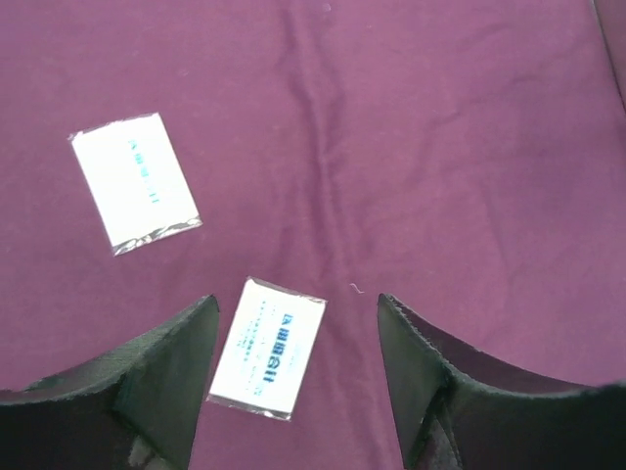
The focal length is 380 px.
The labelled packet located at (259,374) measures 0.048 m across.
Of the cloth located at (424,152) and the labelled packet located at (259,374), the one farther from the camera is the cloth.
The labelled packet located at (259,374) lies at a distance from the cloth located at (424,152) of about 0.187 m.
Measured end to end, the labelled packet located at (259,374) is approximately 0.071 m.
